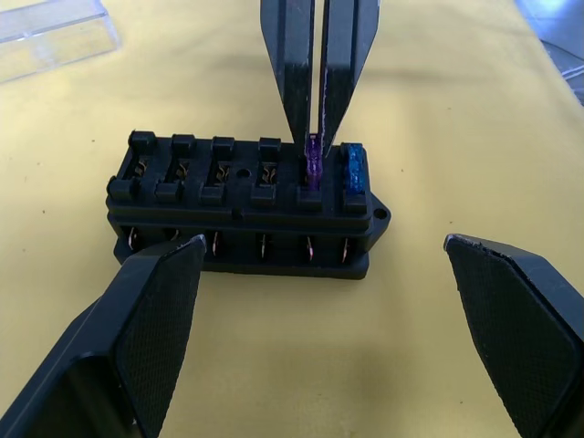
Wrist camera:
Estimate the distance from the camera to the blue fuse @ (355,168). Estimated at 12.4 centimeters.
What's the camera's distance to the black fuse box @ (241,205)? Around 12.1 centimeters.
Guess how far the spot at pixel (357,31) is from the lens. I'd estimate 10.4 centimeters.
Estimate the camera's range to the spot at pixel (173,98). I'd say 19.6 centimeters.
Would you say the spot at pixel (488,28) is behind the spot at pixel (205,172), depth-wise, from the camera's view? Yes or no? Yes.
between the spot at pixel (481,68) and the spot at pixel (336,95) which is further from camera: The spot at pixel (481,68) is more distant.
